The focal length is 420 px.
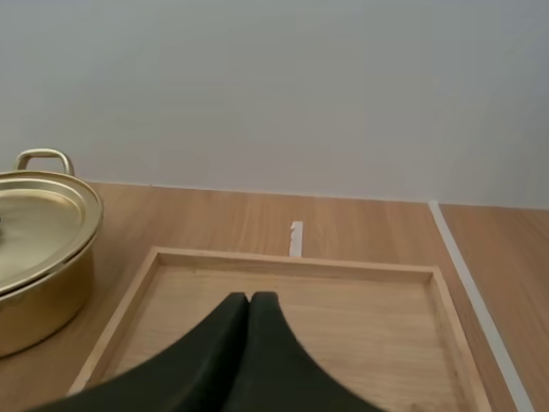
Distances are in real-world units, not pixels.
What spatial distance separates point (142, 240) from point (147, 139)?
12.9 cm

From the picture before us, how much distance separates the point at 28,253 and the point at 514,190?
0.50 meters

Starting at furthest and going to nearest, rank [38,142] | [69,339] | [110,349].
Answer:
[38,142]
[69,339]
[110,349]

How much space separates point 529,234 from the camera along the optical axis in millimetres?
444

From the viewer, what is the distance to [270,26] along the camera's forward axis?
1.315 ft

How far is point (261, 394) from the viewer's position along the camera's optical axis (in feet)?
0.20

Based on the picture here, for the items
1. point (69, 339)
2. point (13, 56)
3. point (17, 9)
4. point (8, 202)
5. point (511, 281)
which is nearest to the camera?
point (69, 339)

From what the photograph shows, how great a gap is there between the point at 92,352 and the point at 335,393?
270 millimetres

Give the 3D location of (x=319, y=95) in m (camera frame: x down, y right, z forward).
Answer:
(-0.118, 0.049, 0.437)

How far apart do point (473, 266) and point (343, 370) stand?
7.61 inches

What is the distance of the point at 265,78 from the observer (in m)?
0.43

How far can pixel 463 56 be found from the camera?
0.40 m

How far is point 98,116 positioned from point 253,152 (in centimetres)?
18.0

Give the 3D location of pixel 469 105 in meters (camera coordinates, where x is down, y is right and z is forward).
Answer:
(-0.107, 0.207, 0.425)

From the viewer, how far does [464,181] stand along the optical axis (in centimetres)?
48.0

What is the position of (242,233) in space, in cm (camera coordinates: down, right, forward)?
(2.9, -3.3, 44.6)

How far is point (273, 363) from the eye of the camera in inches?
2.92

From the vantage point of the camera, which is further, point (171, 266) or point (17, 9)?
point (17, 9)

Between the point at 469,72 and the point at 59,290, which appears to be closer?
the point at 59,290

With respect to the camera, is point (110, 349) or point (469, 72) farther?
point (469, 72)

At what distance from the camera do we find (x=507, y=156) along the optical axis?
1.490 feet

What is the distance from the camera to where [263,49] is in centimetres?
41.5

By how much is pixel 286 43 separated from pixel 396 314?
0.28m
